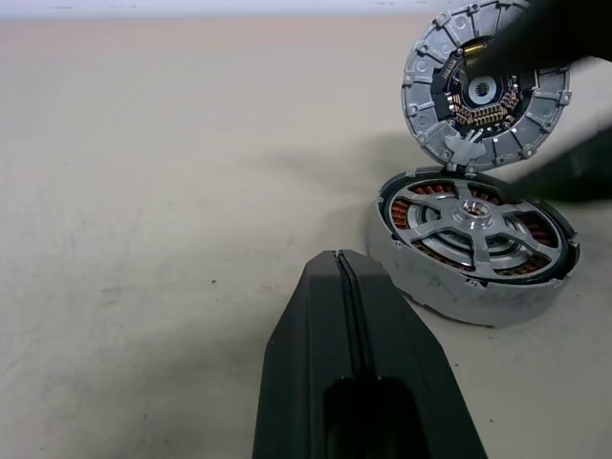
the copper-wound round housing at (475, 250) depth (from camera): 14.8 cm.
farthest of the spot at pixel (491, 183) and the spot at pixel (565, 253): The spot at pixel (491, 183).
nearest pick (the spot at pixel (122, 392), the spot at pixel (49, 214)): The spot at pixel (122, 392).
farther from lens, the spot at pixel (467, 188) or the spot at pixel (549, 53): The spot at pixel (467, 188).
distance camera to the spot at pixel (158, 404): 11.7 cm.
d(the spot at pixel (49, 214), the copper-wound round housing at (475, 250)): 20.6 cm.
